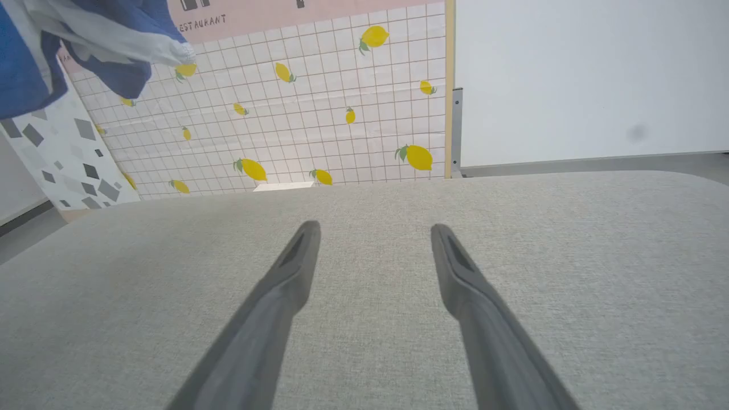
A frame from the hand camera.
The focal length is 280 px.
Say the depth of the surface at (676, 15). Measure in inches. That's 29.6 in.
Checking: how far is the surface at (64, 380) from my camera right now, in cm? Depth: 20.1 cm.
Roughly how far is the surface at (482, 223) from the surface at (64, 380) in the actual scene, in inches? Around 15.3 in, point to point.
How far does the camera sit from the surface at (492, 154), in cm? Looks like 103.5 cm.
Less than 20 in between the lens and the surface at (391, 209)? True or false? True.
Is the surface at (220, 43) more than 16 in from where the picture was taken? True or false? True.
